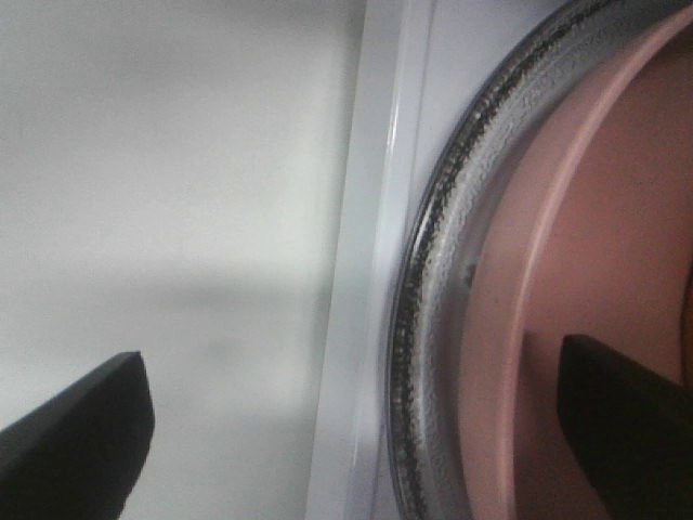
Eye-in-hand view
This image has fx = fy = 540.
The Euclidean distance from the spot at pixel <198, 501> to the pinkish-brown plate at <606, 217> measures 5.8 inches.
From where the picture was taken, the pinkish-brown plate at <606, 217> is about 5.9 inches away.
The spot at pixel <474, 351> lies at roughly 4.7 inches from the camera.
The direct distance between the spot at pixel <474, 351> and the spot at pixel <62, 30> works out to 5.4 inches.
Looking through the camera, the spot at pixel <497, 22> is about 5.9 inches away.
